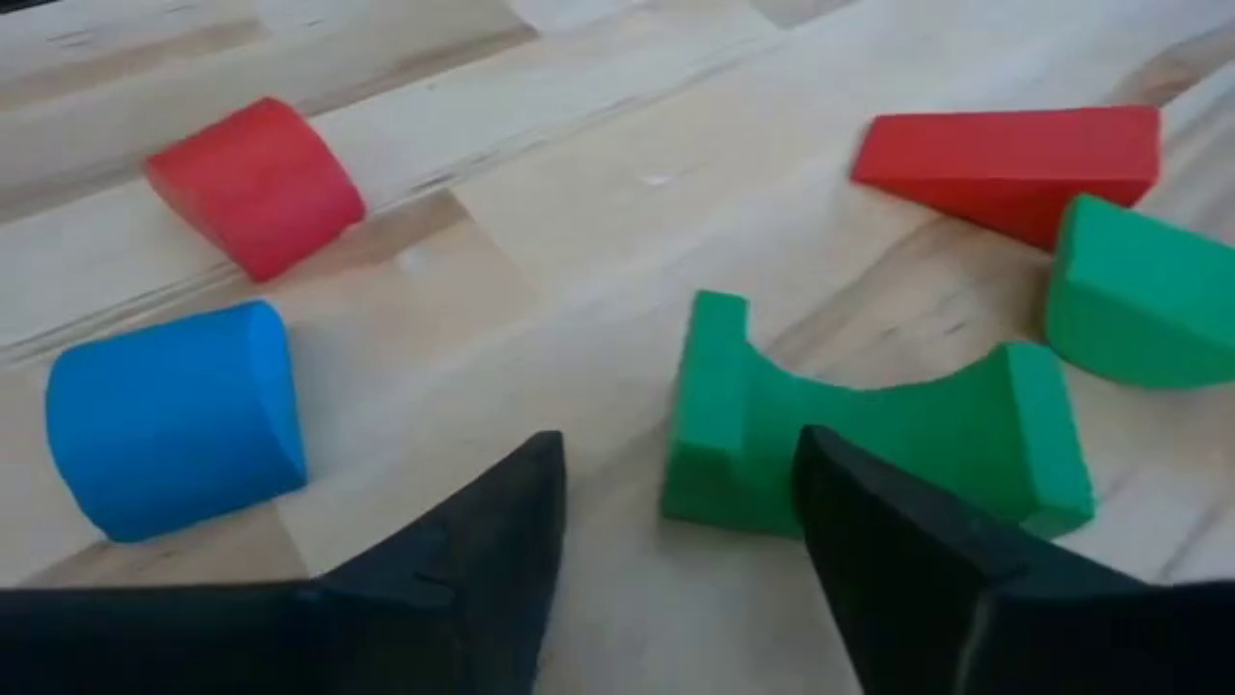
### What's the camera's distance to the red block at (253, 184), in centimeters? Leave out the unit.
13.3

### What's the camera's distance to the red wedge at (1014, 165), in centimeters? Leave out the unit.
15.1

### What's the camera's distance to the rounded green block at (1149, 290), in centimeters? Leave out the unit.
12.5

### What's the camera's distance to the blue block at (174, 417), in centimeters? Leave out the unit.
10.4

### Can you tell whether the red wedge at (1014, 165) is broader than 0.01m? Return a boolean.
True

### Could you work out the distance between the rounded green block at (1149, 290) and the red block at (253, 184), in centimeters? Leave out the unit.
18.6

